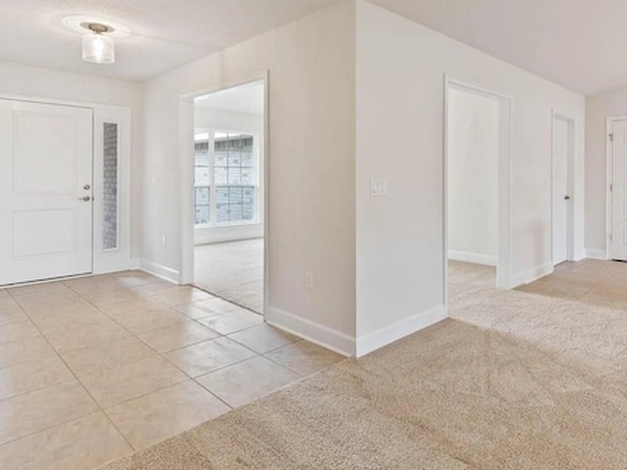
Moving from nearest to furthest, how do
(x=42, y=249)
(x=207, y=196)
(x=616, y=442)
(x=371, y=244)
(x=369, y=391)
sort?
(x=616, y=442), (x=369, y=391), (x=371, y=244), (x=42, y=249), (x=207, y=196)

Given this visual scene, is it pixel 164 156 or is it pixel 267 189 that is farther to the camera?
pixel 164 156

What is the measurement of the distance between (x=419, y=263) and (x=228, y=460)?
6.81ft

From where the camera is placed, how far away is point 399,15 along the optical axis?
3105 millimetres

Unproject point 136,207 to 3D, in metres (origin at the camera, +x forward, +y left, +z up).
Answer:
(5.93, 2.33, 0.37)

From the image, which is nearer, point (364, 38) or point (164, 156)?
point (364, 38)

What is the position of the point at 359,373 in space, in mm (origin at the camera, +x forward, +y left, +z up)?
(2778, -293, -861)

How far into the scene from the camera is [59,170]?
211 inches

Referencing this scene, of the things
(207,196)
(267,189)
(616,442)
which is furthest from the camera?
(207,196)

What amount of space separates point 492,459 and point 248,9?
3136 millimetres

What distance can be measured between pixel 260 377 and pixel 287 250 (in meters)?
1.09

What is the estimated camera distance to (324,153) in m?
3.16

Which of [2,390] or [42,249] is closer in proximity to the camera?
[2,390]

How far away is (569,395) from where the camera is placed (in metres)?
2.44

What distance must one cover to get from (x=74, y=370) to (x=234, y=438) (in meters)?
1.42

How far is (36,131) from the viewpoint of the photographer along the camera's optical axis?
5171 mm

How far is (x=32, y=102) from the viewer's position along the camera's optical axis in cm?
510

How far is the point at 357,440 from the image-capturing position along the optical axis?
2088 millimetres

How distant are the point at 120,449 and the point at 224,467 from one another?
54 cm

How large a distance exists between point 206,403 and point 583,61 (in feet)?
16.8

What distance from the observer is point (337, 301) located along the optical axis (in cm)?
315

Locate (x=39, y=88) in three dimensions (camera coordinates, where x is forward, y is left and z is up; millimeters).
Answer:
(5118, 3128, 1691)

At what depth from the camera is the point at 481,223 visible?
6118 mm
